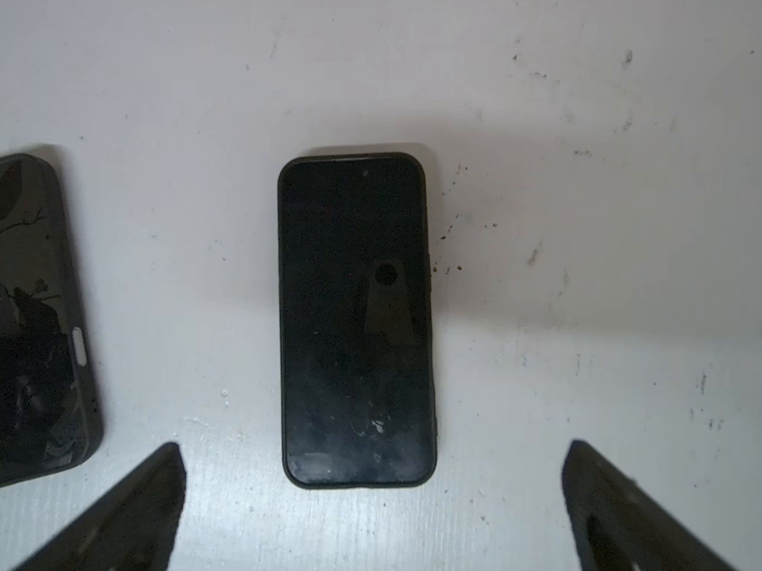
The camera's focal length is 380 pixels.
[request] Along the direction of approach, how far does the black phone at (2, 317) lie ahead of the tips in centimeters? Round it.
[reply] 10 cm
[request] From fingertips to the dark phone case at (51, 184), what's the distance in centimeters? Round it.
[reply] 21 cm
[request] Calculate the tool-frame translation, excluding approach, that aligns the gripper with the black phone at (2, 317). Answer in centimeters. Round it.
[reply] 18 cm to the left and 3 cm down
